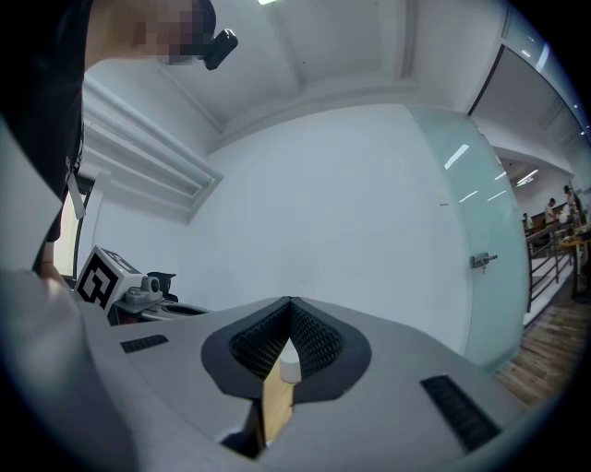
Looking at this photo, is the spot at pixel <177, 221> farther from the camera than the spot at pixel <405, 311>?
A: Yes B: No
A
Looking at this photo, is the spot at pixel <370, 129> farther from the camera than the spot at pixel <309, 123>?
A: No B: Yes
A
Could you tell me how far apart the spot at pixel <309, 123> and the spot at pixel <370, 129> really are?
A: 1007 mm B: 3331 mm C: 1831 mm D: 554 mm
D
